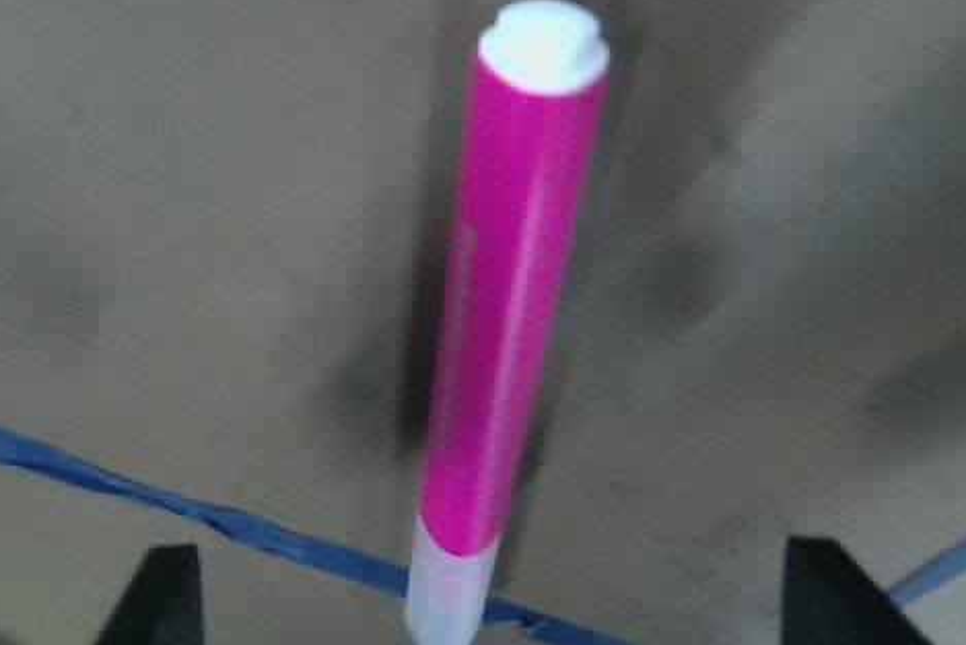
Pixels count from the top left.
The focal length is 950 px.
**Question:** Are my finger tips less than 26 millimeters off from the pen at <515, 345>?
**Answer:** No

